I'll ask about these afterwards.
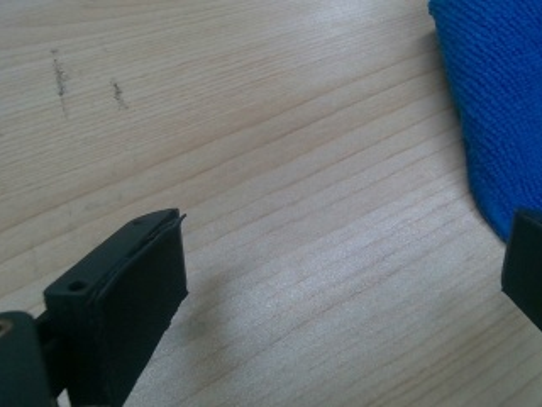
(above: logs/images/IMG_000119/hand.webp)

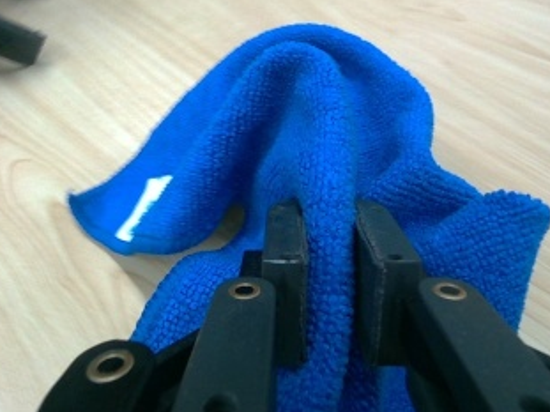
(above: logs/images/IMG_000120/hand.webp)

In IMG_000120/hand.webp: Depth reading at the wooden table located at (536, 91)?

The depth is 8.9 inches.

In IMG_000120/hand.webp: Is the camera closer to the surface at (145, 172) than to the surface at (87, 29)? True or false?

true

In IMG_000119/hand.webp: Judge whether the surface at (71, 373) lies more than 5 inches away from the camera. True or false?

false

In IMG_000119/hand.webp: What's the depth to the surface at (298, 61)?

About 6.2 inches.

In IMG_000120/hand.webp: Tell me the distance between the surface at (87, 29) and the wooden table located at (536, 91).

That's roughly 12.1 inches.

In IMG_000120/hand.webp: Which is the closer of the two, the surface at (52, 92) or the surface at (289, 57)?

The nearer one is the surface at (289, 57).

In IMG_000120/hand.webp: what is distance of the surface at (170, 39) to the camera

Around 10.8 inches.

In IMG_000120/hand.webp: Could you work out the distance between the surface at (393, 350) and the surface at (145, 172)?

5.7 inches or so.

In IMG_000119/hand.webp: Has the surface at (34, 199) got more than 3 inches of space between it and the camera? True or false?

true

